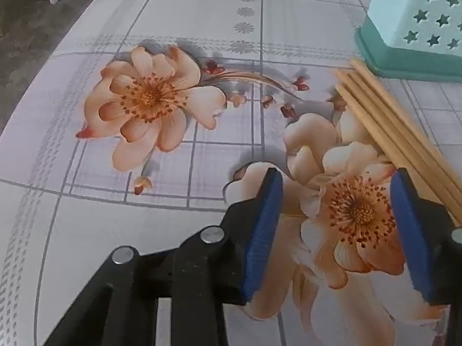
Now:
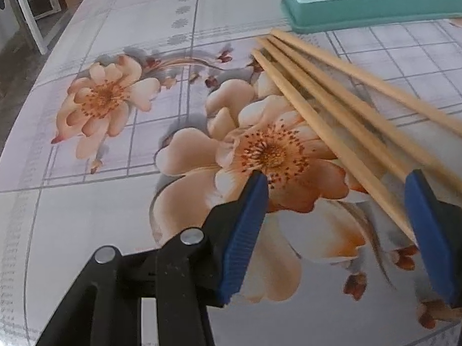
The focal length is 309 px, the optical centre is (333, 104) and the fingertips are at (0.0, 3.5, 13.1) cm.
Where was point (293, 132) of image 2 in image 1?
[380, 188]
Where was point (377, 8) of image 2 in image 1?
[450, 66]
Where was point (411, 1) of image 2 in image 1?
out of view
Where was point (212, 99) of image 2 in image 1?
[291, 132]
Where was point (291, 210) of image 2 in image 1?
[382, 272]
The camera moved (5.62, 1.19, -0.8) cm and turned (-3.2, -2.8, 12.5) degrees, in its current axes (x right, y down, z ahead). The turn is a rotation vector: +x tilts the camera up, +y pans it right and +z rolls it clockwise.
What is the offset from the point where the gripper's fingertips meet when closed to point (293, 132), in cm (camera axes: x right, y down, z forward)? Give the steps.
Match in image 1: (380, 188)
Lens distortion: small
With the camera's turn undone = (380, 188) rotated by (3.2, 2.8, -12.5) degrees = (410, 157)
Shift in x = 410 - 293 = 117 px
Pixels from centre = 410 - 333 = 77 px
Depth = (focal length * move right - pixels from centre * move ahead) / shift = (309 * 5.62 - 77 * (-0.8)) / 117 = (1736.58 - (-61.6)) / 117 = 1798.18 / 117 = 15.4 cm
Right of the camera = (x - centre x) * depth / focal length = (293 - 333) * 15.4 / 309 = -2.0 cm
Down from the camera = (y - centre y) * depth / focal length = (132 - 104) * 15.4 / 309 = 1.4 cm
From the fingertips = (right, down, depth) - fingertips = (-2.0, 1.4, 15.4) - (0.0, 3.5, 13.1) = (-2.0, -2.1, 2.3) cm
Between the fingers? no
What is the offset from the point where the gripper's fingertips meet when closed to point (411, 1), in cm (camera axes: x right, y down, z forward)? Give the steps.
Match in image 1: out of view, so can't triangulate
Depth by eye: about 22.4 cm
Right of the camera: about 6.1 cm
Down from the camera: about -8.0 cm
From the fingertips = (right, down, depth) - fingertips = (6.1, -8.0, 22.4) - (0.0, 3.5, 13.1) = (6.1, -11.5, 9.3) cm
Between the fingers? no
